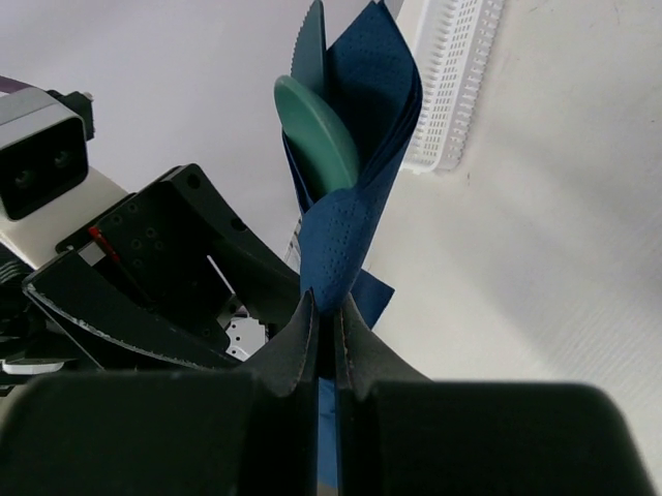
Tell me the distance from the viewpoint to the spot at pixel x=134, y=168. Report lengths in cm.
67.9
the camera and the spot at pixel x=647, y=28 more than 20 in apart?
No.
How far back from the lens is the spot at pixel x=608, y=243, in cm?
32.9
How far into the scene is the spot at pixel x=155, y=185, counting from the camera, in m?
0.211
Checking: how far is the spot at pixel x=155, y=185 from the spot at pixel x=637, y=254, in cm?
34.6
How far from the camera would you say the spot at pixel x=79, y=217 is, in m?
0.193
